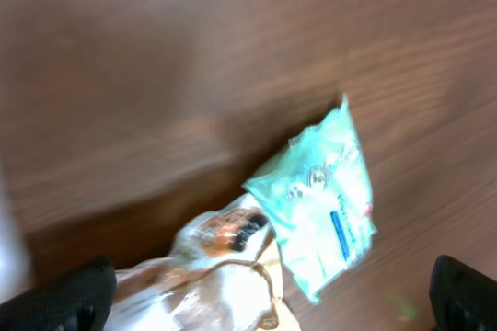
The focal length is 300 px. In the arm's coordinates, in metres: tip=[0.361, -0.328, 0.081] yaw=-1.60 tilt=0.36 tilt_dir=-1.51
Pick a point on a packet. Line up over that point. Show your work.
Packet: at (308, 187)
Spot straight below the gripper: (212, 164)
Error right in the image ≈ 0.046 m
Error up in the image ≈ -0.008 m
Image right, in the arm's axes = (cos(yaw), sin(yaw)) = (cos(-1.60), sin(-1.60)) = (-0.029, -1.000)
Image up, in the arm's axes = (-sin(yaw), cos(yaw)) = (1.000, -0.029)
Move = error right * image right + error up * image up = 0.046 * (-0.029, -1.000) + (-0.008) * (1.000, -0.029) = (-0.009, -0.046) m
Goal = tip + move = (0.361, -0.328) + (-0.009, -0.046) = (0.352, -0.374) m
Length of the move = sqrt((-0.009)^2 + (-0.046)^2) = 0.047 m
Lined up before moving (within 0.02 m)? 0.047 >= 0.02, so no
